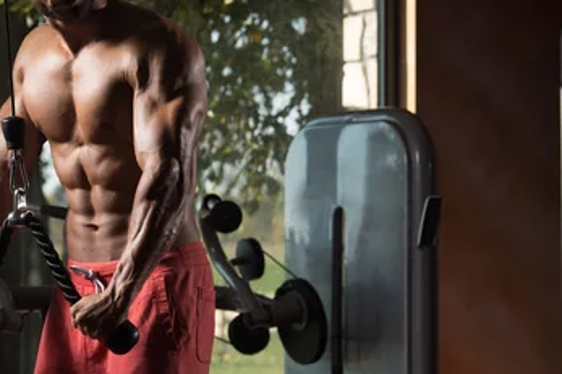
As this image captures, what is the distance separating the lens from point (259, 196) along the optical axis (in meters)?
5.05

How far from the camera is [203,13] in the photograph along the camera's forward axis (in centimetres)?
494

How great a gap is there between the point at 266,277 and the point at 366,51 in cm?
87

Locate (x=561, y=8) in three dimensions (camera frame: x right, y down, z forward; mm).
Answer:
(1026, -652, 5388)

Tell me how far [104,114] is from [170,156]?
254 mm

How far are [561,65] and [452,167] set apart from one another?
55 cm

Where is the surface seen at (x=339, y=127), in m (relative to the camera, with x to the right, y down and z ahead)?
(0.17, -0.18, 4.32)

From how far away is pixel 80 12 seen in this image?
131 inches

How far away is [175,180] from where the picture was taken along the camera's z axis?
10.3ft

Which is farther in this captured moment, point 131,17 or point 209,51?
point 209,51

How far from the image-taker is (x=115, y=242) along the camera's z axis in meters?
3.35

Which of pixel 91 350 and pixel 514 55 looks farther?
pixel 514 55

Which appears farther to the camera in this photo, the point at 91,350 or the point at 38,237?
the point at 91,350

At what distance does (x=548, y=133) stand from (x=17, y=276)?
78.5 inches

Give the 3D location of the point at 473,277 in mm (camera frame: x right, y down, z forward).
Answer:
(682, 321, 5227)

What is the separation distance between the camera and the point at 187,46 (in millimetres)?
3286

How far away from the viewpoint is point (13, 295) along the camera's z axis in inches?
149

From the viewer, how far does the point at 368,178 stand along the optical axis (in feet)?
13.7

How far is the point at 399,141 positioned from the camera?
4011mm

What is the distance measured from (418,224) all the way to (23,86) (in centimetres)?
113

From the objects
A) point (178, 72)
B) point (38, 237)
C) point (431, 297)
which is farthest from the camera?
point (431, 297)

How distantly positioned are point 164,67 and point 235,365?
6.44 ft

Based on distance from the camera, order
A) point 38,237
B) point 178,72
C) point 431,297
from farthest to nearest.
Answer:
point 431,297, point 178,72, point 38,237
